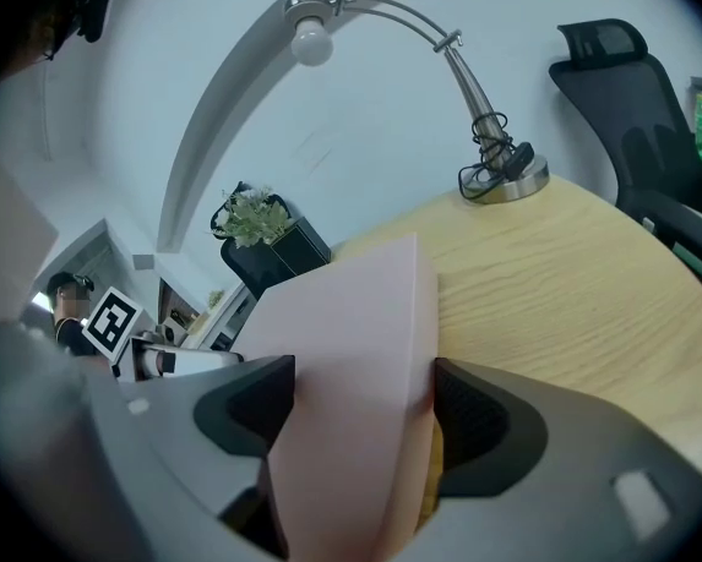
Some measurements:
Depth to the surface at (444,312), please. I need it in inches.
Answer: approximately 6.2 inches
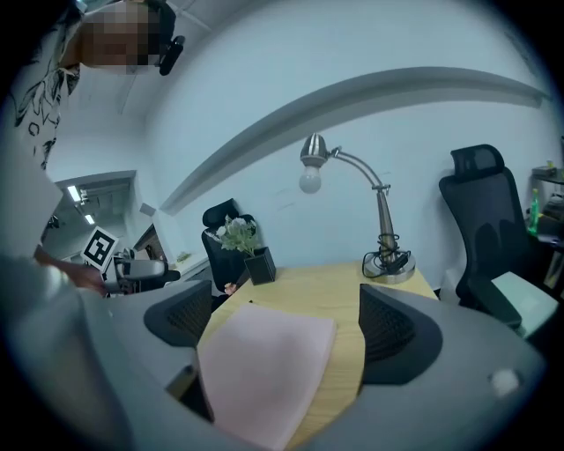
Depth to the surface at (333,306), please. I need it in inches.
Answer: approximately 11.0 inches
